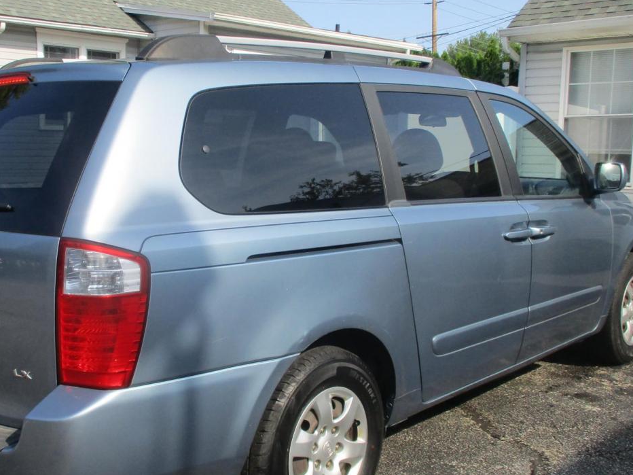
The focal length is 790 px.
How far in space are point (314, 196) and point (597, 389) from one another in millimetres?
2790

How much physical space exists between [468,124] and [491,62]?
107 ft

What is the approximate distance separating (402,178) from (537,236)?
1060 millimetres

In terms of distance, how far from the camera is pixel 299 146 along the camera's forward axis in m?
3.09

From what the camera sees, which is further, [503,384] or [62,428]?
[503,384]

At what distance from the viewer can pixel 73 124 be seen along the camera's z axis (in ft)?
8.44

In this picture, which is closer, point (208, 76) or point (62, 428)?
point (62, 428)

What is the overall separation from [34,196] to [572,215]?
3.13 m

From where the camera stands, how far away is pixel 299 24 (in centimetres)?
1805

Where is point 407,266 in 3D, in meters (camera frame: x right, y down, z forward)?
(0.38, 0.12, 3.32)

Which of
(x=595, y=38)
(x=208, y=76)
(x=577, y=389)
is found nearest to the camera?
(x=208, y=76)

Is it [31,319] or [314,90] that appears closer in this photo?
[31,319]

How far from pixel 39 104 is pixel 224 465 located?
1.42 metres

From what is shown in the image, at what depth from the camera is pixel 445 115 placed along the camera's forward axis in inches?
155

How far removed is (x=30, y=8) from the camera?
42.4ft

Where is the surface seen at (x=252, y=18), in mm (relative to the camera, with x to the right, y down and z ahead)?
(-1320, -4519, 16393)

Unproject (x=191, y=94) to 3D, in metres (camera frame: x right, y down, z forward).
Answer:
(-0.43, -0.49, 2.73)

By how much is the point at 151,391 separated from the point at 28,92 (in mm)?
1223

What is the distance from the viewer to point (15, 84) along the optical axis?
2.91m

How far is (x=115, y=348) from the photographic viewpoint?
7.69 ft

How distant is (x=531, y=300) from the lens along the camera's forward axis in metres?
4.17

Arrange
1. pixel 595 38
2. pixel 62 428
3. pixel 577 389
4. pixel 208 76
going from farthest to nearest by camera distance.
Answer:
1. pixel 595 38
2. pixel 577 389
3. pixel 208 76
4. pixel 62 428

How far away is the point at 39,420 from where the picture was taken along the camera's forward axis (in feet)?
7.58
